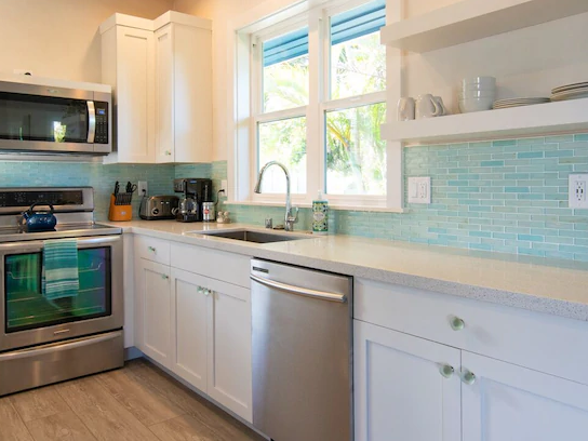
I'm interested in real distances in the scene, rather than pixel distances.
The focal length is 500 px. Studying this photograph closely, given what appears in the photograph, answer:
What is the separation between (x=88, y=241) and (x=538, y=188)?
2451 mm

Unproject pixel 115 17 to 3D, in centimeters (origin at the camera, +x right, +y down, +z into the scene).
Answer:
(-124, -140, 338)

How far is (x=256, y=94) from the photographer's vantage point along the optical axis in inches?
130

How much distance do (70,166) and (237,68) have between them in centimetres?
139

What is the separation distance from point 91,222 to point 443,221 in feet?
8.29

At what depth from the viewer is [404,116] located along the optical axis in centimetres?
205

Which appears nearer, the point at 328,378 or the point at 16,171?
the point at 328,378

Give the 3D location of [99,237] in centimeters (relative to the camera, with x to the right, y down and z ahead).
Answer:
(-118, 9, 306)

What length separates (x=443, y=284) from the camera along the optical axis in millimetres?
1396

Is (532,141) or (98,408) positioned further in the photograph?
(98,408)

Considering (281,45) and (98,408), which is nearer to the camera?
(98,408)

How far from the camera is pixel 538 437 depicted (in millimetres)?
1240

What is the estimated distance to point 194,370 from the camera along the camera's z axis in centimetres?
266

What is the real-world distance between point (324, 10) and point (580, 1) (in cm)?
147

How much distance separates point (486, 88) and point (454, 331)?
34.8 inches

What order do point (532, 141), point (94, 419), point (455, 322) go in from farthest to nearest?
point (94, 419) → point (532, 141) → point (455, 322)

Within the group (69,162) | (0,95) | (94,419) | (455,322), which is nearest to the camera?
(455,322)

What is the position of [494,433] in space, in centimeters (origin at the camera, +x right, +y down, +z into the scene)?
(52, 55, 133)

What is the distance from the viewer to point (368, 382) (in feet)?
5.56

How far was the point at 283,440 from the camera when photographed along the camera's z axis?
2068 millimetres

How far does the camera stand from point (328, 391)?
1832mm

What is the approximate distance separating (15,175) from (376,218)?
2445 millimetres

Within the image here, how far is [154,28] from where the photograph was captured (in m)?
3.50
